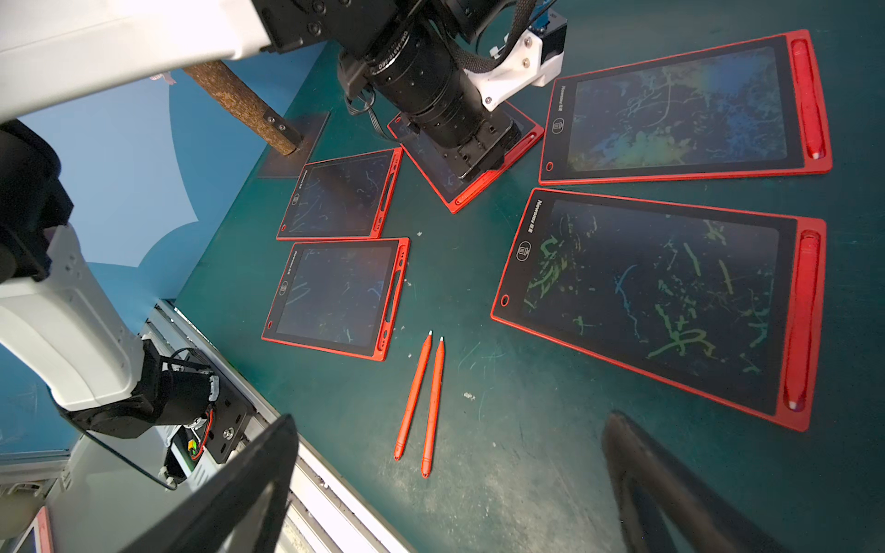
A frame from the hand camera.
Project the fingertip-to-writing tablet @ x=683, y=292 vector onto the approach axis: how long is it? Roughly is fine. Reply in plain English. 15 cm from the fingertips.
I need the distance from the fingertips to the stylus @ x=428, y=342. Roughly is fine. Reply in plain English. roughly 24 cm
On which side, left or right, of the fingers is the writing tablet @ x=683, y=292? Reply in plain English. Right for the writing tablet @ x=683, y=292.
